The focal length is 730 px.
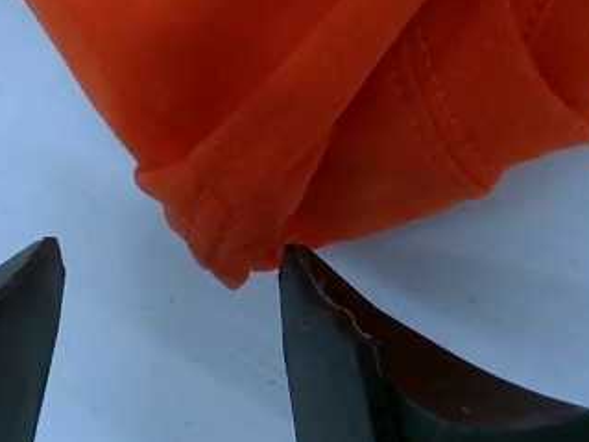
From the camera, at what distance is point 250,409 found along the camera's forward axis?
0.204 m

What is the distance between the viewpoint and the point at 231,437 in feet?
0.696

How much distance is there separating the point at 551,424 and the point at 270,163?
0.320 feet

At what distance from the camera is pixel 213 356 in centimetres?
20.1

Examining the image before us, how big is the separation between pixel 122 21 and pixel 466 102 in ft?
0.221

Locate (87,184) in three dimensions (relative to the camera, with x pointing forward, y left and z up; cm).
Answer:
(19.1, 5.6, 1.0)

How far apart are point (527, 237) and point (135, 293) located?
104 millimetres

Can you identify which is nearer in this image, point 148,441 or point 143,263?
point 143,263

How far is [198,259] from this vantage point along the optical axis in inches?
6.20

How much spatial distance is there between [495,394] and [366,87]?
73mm

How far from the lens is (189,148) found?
0.495ft

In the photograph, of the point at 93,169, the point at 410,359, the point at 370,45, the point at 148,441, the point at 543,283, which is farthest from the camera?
the point at 148,441

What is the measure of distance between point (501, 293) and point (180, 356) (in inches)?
3.57

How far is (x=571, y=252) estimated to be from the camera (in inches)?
6.05

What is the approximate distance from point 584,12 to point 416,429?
0.092 meters

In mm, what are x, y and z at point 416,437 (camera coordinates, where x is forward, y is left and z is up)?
(65, -10, -19)

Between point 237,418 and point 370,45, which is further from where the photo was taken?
point 237,418

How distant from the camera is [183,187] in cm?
14.6

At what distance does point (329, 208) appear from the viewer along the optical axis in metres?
0.155

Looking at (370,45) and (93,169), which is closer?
(370,45)

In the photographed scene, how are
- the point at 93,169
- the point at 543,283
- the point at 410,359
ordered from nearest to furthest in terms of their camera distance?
the point at 410,359
the point at 543,283
the point at 93,169

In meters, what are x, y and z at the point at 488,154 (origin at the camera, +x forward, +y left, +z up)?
(0.139, -0.036, 0.013)

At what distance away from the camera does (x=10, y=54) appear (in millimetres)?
181
